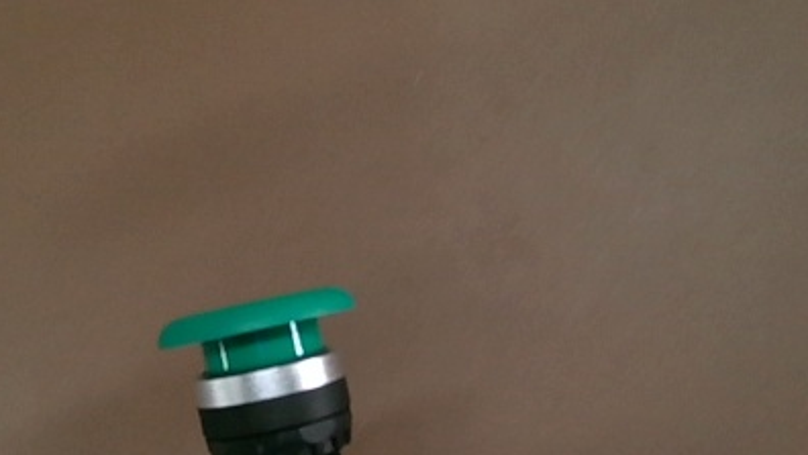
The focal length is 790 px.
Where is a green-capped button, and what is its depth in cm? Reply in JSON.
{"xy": [270, 333], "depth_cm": 15.2}
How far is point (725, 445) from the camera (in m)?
0.350
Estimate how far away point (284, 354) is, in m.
0.151
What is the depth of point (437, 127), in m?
0.375
